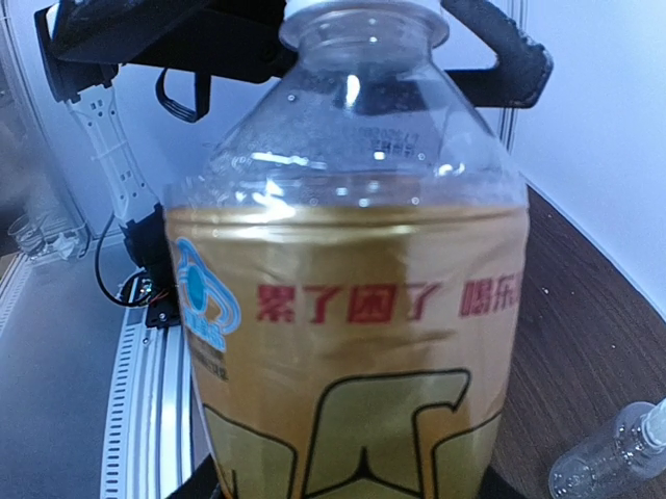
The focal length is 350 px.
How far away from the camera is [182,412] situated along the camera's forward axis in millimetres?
377

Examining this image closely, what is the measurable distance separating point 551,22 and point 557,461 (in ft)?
2.531

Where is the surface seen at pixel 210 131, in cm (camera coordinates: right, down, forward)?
(-24.9, -22.7, 63.6)

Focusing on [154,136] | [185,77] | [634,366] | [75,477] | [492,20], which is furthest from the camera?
[154,136]

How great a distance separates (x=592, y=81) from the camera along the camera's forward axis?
474 millimetres

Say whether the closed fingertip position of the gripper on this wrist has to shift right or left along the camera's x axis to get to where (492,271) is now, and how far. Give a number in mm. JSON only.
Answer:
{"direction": "right", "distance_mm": 23}

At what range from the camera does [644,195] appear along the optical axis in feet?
1.397

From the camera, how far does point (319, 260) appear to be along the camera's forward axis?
49 mm

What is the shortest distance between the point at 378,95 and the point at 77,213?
809 mm

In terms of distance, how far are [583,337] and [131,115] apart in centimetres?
85.4

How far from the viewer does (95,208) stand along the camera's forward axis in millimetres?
637

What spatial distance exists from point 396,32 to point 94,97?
1.481 feet

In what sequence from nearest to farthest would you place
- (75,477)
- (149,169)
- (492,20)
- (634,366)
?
(492,20), (75,477), (634,366), (149,169)

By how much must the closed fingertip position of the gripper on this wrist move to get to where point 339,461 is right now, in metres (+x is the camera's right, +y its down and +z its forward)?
(-0.001, -0.019, -0.040)

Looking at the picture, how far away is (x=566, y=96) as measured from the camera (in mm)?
548

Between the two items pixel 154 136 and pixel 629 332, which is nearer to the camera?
pixel 629 332

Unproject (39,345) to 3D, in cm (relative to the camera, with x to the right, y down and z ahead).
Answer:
(-52.8, 17.3, 45.0)

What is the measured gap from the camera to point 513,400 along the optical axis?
355 millimetres

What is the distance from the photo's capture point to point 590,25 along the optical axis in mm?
428

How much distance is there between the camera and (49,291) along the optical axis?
55.4 centimetres

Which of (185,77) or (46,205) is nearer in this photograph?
(185,77)

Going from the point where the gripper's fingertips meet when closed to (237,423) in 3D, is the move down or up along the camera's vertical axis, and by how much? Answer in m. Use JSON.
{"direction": "up", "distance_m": 0.024}

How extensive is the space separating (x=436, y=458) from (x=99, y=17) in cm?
12.4

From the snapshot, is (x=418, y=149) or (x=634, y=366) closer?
(x=418, y=149)

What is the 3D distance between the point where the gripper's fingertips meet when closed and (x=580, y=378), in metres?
0.421

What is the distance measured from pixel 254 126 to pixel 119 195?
0.450m

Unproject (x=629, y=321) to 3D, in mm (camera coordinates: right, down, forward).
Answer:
(444, 114, 404)
